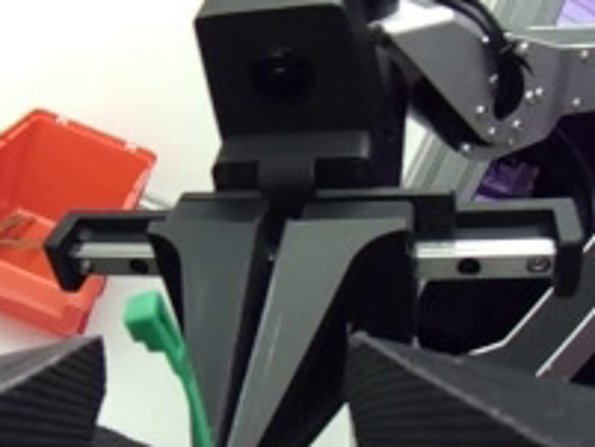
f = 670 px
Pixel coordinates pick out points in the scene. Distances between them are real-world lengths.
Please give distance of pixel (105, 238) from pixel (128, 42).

59.7 cm

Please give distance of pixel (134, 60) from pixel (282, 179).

63.0 cm

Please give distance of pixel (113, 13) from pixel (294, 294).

67.4 cm

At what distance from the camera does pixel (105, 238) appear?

21.3 cm

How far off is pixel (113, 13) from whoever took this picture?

73.9 cm

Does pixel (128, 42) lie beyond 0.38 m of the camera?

Yes

